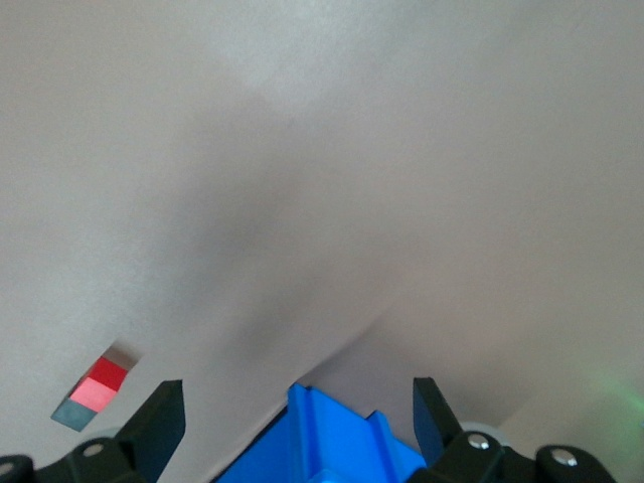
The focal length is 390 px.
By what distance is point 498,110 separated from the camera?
38.9 centimetres

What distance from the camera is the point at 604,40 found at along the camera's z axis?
376mm

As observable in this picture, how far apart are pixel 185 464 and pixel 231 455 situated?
62 millimetres

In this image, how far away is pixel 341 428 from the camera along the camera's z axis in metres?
0.448

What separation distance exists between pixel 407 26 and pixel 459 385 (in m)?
0.431

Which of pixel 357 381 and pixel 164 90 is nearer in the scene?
pixel 164 90

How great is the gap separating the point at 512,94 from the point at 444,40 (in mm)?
89

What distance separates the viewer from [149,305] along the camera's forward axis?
42.2 cm

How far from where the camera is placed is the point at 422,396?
13.3 centimetres

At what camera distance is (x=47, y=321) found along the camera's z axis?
415 millimetres

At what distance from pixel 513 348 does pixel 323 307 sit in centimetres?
25.9

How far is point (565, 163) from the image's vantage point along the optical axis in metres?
0.417

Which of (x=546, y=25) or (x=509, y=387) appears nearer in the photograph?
(x=546, y=25)

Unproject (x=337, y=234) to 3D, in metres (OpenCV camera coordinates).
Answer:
(0.014, -0.009, 0.418)

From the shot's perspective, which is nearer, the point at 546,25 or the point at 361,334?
the point at 546,25

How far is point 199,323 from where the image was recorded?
1.434ft

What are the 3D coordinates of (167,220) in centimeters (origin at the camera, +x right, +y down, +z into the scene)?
(-15.8, -2.3, 39.2)
